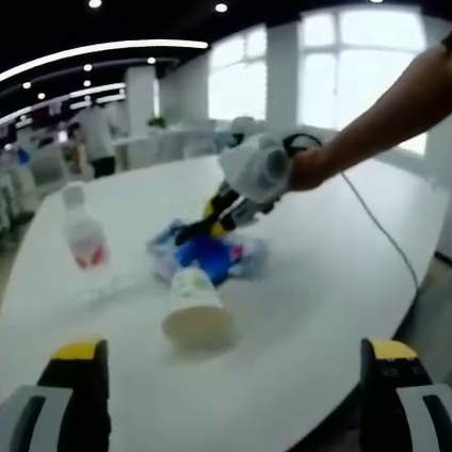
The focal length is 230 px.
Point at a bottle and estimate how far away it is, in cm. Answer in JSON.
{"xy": [85, 235], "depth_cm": 25.4}
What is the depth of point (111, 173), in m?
2.442
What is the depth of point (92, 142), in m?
2.083
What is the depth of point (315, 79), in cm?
220.9
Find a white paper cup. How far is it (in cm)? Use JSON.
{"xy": [196, 322], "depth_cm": 23.7}
